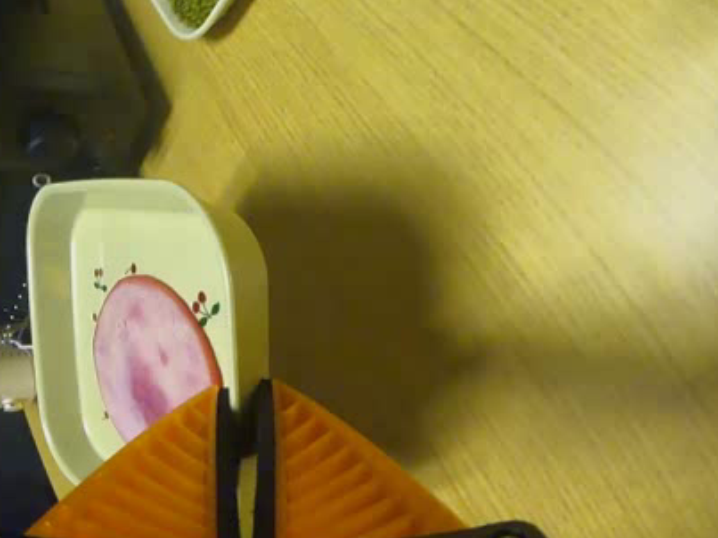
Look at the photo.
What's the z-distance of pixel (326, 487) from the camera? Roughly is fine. It's roughly 0.10m from the lens.
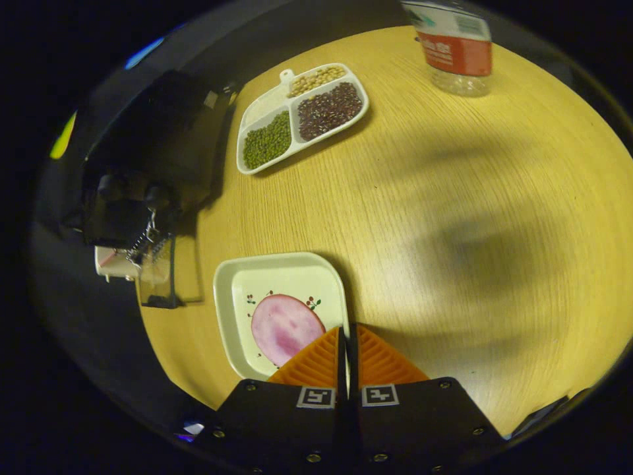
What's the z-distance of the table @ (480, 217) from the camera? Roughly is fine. It's roughly 0.10m from the lens.
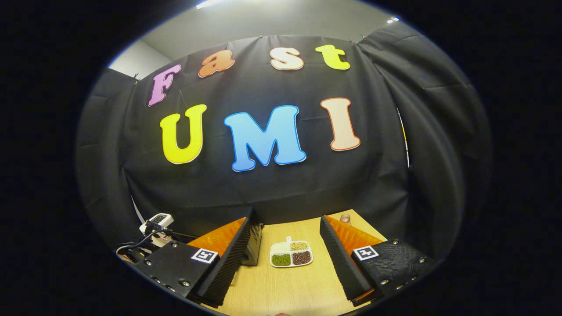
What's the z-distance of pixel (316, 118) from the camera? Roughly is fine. It's roughly 0.64m from the lens.
